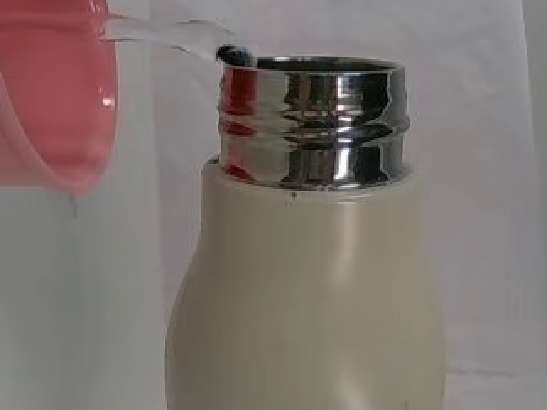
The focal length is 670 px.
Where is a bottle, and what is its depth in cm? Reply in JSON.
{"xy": [306, 363], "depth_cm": 13.5}
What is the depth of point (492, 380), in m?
0.55
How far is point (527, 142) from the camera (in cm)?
56.0
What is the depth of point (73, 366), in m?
0.34
